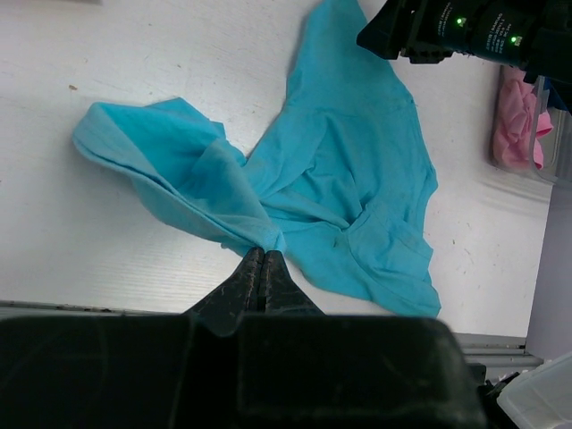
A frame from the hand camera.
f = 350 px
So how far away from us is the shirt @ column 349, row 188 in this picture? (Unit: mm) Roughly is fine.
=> 466 mm
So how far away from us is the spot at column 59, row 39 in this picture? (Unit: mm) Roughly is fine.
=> 324 mm
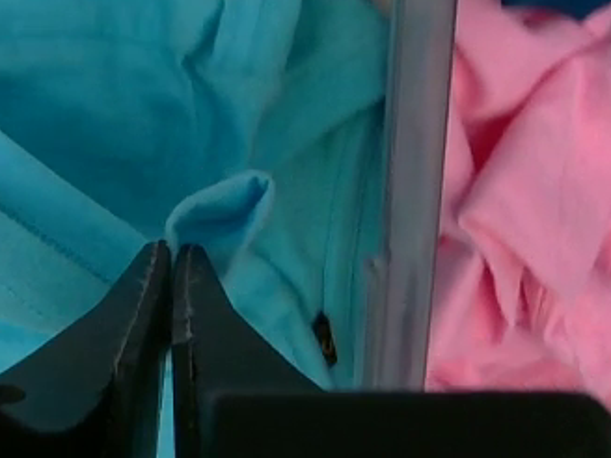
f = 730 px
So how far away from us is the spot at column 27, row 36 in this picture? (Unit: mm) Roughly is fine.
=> 200 mm
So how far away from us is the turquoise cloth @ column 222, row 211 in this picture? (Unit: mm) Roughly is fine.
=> 162 mm
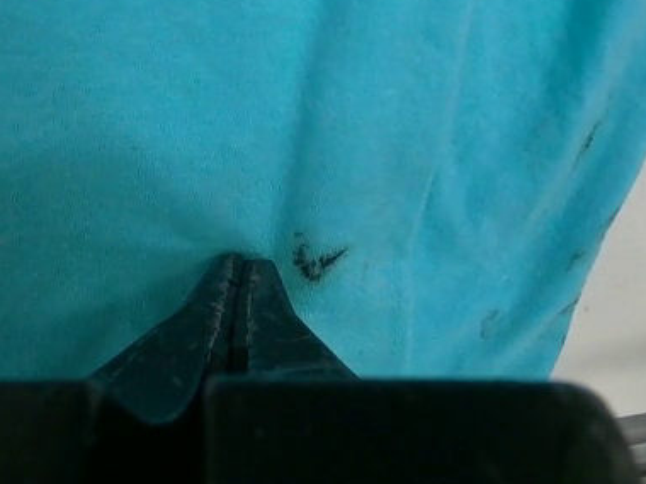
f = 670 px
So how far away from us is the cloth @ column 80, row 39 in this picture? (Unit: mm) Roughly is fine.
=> 114 mm
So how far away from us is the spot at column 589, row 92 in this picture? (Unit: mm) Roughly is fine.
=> 154 mm
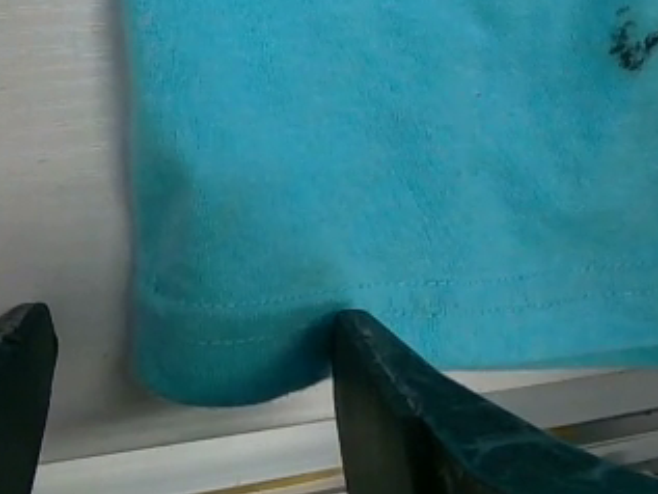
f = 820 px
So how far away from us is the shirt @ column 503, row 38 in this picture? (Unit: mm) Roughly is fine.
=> 157 mm
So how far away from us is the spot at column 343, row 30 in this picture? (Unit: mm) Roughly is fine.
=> 144 mm
